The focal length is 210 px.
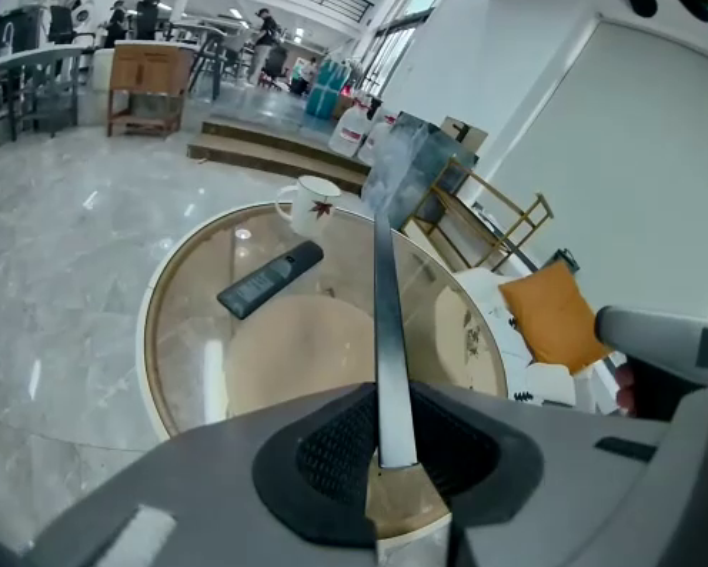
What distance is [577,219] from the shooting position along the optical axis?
34.30 inches

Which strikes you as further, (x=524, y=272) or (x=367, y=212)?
(x=367, y=212)

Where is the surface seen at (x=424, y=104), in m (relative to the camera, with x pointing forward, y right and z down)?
(1.814, 0.693, -1.920)

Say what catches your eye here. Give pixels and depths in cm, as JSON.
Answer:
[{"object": "white mug", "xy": [309, 199], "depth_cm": 33.4}, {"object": "orange cushion", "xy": [555, 314], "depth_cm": 71.8}]

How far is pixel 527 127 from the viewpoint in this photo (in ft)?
3.54

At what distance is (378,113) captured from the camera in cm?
195.0

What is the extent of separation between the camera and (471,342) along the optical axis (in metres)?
0.43

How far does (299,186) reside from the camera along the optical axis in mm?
333

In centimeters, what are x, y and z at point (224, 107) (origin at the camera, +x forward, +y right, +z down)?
(163.6, -132.9, -168.5)

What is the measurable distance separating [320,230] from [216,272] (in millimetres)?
187

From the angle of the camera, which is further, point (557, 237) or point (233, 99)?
point (233, 99)

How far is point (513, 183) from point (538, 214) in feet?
1.09

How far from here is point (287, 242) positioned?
400mm

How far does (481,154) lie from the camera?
1274 millimetres

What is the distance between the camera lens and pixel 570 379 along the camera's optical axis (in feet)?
1.86

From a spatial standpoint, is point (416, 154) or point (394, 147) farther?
point (394, 147)

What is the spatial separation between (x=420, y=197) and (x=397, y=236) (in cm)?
104.8

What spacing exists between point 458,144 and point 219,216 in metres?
1.45
